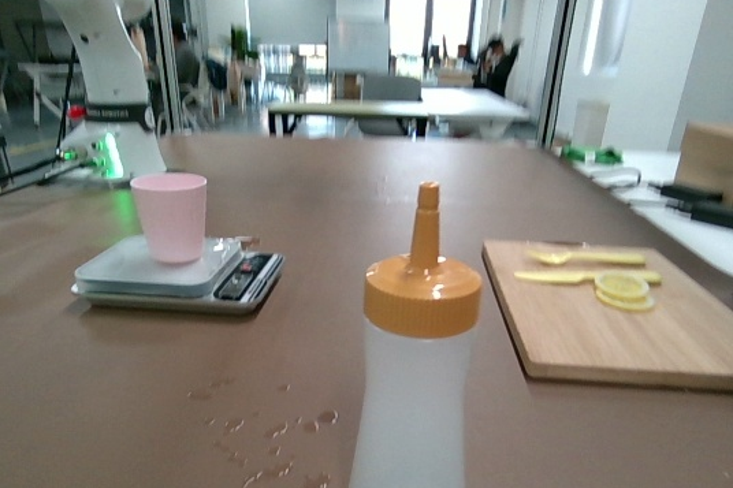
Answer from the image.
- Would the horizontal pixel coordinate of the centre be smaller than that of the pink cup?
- no
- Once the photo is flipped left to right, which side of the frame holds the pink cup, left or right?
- right
